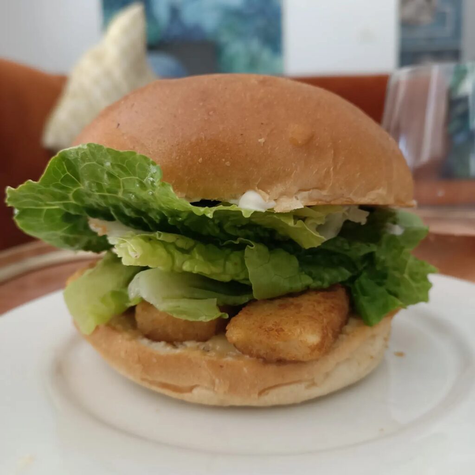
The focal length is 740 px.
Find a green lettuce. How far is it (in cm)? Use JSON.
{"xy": [209, 243], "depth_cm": 23.3}
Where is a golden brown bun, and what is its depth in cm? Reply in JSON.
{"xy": [257, 140], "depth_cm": 22.0}
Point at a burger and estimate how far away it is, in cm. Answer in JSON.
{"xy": [233, 237], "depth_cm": 22.9}
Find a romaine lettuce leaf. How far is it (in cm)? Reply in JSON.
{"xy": [135, 205], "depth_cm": 22.3}
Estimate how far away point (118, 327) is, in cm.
24.2
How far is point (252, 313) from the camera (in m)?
0.225
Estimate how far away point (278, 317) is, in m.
0.221
